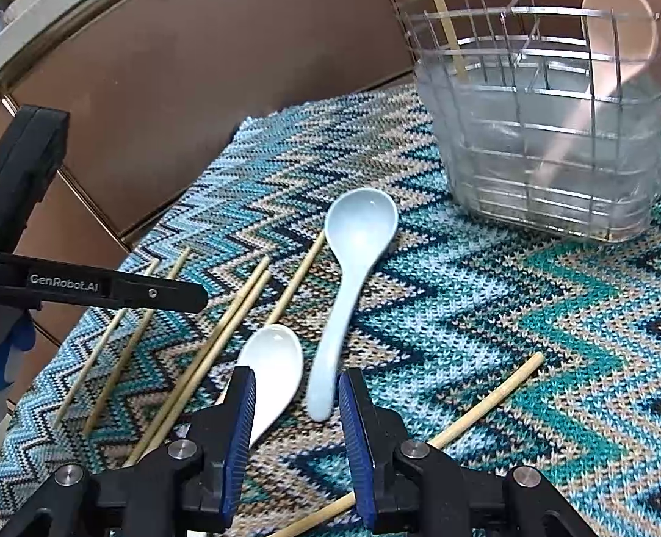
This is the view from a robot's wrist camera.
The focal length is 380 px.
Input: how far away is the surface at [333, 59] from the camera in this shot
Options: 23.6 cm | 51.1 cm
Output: 51.1 cm
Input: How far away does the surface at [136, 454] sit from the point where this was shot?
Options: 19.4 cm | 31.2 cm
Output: 19.4 cm
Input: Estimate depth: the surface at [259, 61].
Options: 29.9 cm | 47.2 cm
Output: 47.2 cm
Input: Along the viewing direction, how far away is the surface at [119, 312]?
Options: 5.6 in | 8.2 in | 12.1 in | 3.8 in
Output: 12.1 in
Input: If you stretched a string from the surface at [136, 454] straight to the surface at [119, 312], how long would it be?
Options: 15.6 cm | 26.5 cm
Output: 15.6 cm
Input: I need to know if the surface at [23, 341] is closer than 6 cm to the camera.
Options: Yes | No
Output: No
